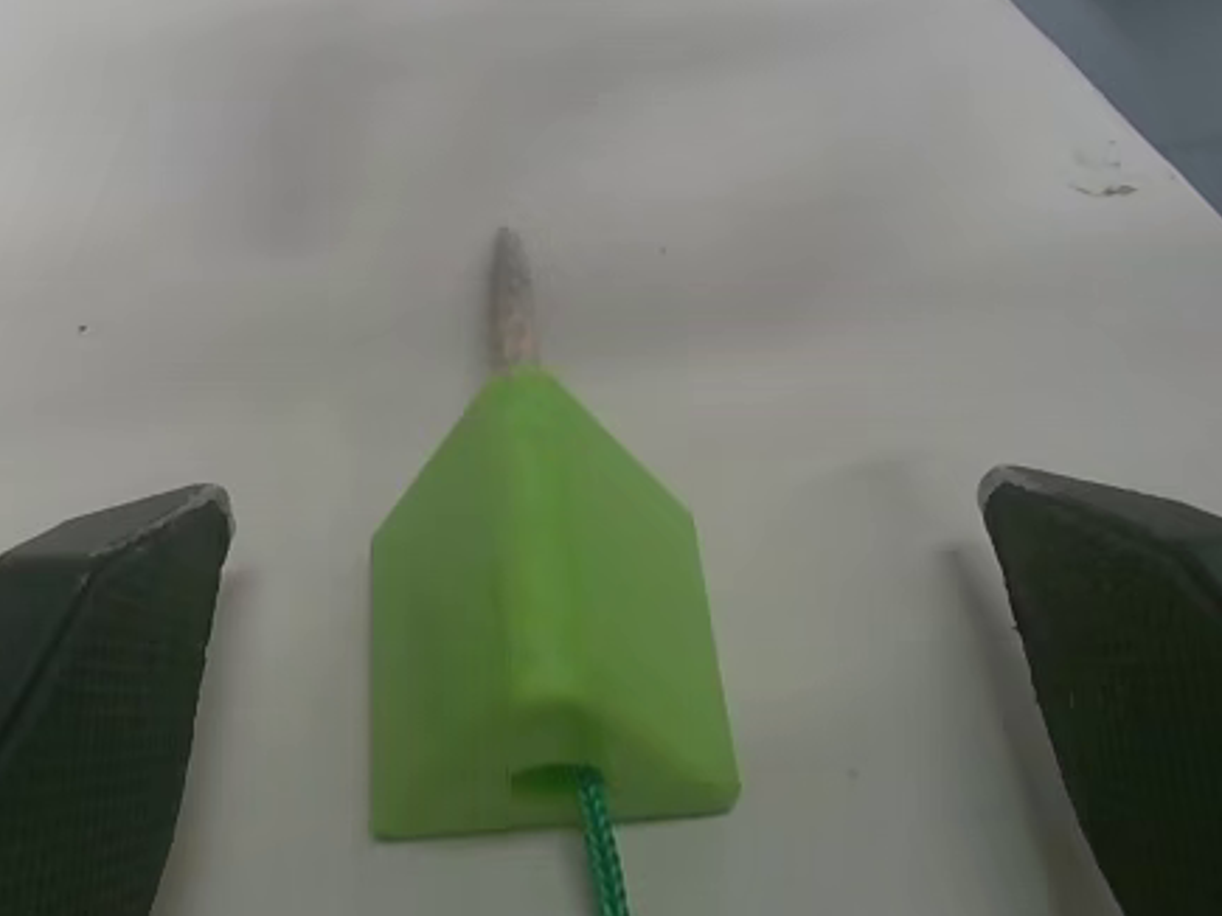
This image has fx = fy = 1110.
Prompt: Determine whether the green block is narrower than 18 mm.
Response: No

Prompt: Please report the distance between the lens and the green block.
Response: Approx. 82 mm

